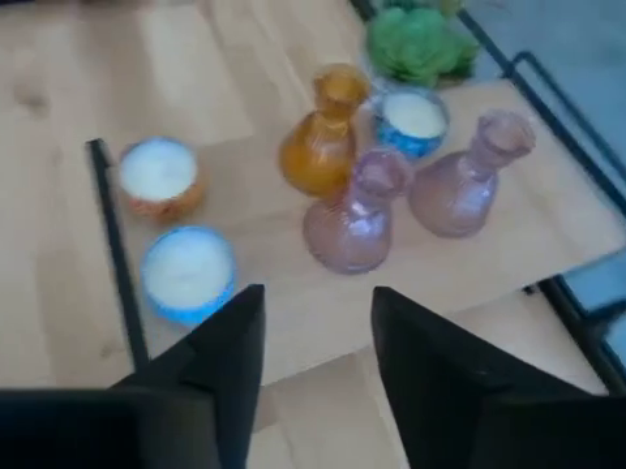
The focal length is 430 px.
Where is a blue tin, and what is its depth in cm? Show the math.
Position in the image: (417, 147)
Edge pixels: (412, 87), (412, 159)
Apparent span = 159 - 87 = 72 px
Physical span ≈ 6.2 cm
Depth = focal length × physical span / apparent span = 430 × 6.2 / 72 = 37.0 cm
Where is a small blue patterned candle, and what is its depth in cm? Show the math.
Position in the image: (411, 112)
Edge pixels: (380, 104), (442, 137)
Apparent span = √((442 - 380)² + (137 - 104)²) = 70 px
Physical span ≈ 5.7 cm
Depth = focal length × physical span / apparent span = 430 × 5.7 / 70 = 35.0 cm
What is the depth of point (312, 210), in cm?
32.9
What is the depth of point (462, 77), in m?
0.451
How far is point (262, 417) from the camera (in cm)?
40.3
